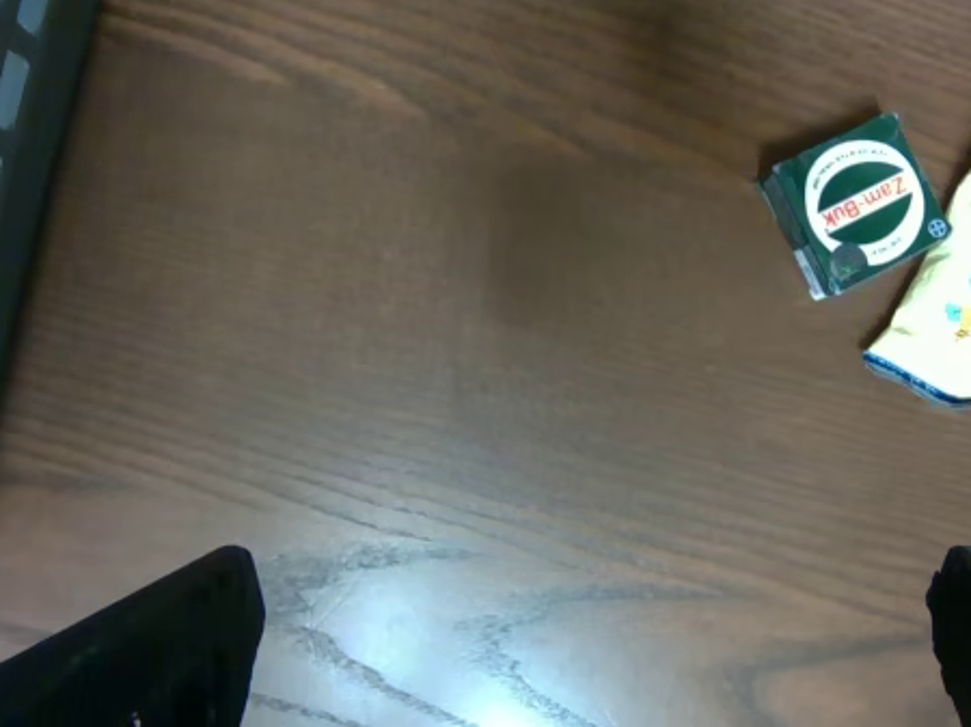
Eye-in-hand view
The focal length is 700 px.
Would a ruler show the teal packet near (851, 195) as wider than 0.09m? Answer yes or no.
no
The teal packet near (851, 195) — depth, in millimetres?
Maybe 304mm.
